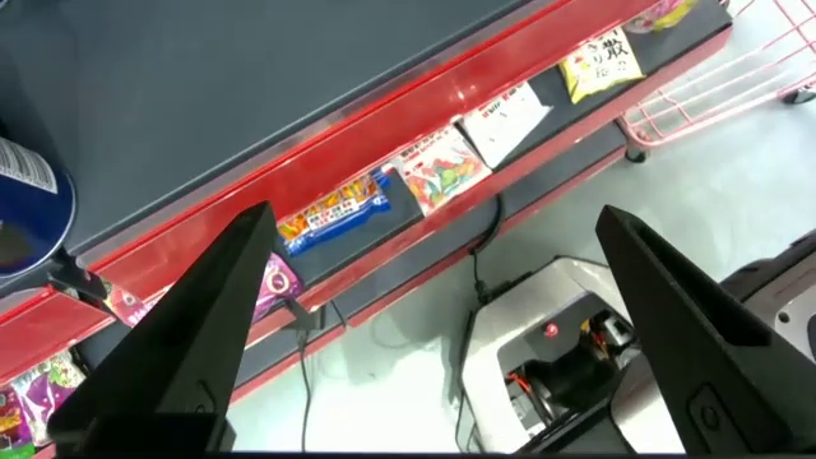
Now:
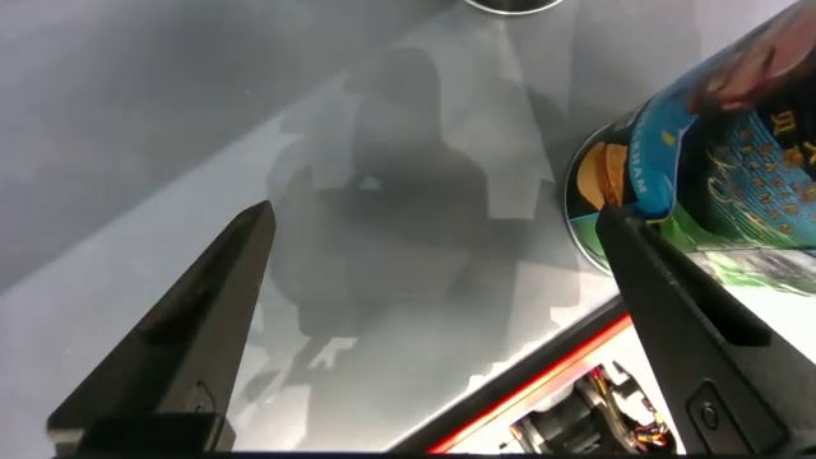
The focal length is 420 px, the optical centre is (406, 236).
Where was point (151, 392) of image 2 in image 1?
on the gripper
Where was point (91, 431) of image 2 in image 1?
on the gripper
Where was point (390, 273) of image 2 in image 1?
out of view
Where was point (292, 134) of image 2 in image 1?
out of view
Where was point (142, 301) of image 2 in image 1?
out of view
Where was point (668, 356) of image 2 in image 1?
on the gripper
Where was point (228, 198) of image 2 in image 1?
out of view
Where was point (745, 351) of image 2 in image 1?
on the gripper
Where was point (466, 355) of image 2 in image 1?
out of view
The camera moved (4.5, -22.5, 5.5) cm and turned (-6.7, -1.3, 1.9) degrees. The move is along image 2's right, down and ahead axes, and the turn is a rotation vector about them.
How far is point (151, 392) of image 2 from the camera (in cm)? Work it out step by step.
Match in image 1: it moves with the camera, so can't triangulate
Estimated depth ≈ 7.2 cm
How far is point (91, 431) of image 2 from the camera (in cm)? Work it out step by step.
Match in image 1: it moves with the camera, so can't triangulate
Estimated depth ≈ 6.5 cm
